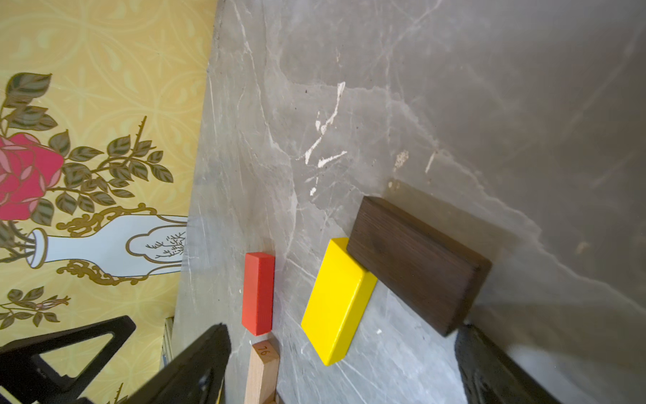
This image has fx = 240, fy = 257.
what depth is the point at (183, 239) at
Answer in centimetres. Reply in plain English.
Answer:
The camera is separated from the point at (183, 239) by 52.6 cm.
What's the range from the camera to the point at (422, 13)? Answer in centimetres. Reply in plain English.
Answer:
The point at (422, 13) sits 11.2 cm from the camera.
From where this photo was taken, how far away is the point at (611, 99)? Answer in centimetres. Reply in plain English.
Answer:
Looking through the camera, the point at (611, 99) is about 6.5 cm away.
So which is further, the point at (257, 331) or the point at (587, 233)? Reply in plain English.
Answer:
Of the point at (257, 331) and the point at (587, 233), the one sitting further away is the point at (257, 331).
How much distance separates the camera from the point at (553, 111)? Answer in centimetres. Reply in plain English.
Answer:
The point at (553, 111) sits 7.5 cm from the camera.
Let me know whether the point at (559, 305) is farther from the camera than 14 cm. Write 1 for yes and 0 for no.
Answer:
0
